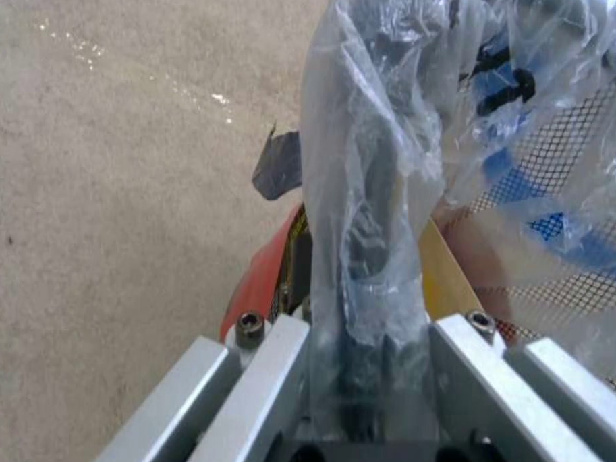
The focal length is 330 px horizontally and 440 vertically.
Relative to the camera, the point at column 19, row 318 sits at a depth of 353 mm.
Along the camera's viewing axis, the point at column 579, row 271 is 185 mm out.
The point at column 577, row 58 sits 137 mm from the camera.
